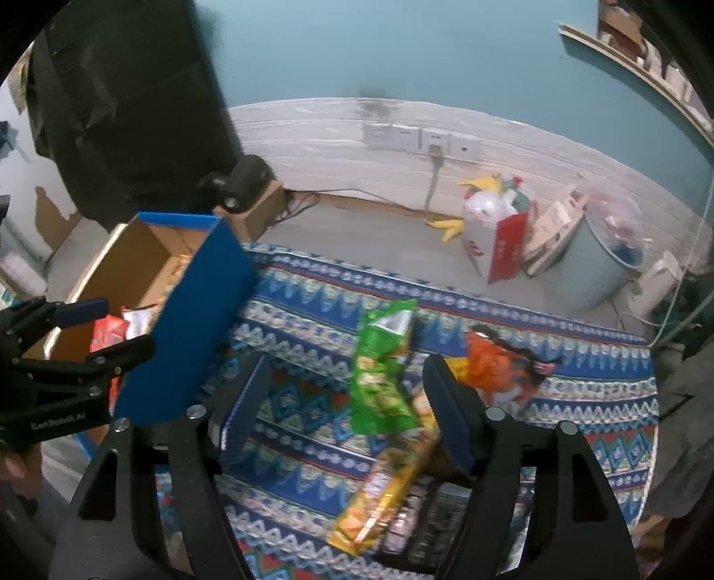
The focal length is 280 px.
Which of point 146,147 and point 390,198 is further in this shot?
point 390,198

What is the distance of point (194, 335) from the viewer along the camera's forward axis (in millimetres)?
265

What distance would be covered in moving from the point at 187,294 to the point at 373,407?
21.1 centimetres

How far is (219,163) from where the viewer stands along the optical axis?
0.851m

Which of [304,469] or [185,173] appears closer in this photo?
[304,469]

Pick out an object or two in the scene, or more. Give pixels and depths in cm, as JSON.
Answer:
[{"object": "yellow packet", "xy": [384, 486], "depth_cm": 19.7}, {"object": "orange bag", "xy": [500, 366], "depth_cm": 20.6}, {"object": "green packet", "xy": [384, 370], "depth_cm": 24.2}, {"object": "blue-sided cardboard box", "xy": [196, 329], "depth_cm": 26.8}]

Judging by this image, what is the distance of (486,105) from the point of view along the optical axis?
0.521 m

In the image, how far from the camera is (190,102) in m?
0.618

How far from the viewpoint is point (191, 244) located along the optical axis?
35.8cm

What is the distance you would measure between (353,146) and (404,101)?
0.230 meters

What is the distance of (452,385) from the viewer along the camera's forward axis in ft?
0.291

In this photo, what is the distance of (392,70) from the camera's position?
21.15 inches

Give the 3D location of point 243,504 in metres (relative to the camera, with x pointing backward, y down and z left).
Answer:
(-0.208, 0.227, 0.107)

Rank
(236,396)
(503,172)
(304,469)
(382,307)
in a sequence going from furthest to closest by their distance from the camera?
(503,172), (382,307), (304,469), (236,396)

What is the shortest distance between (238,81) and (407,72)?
0.545 metres

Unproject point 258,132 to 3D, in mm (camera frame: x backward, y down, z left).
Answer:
(-836, -560, 311)

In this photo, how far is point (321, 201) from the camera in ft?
3.340

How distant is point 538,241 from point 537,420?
61.8cm
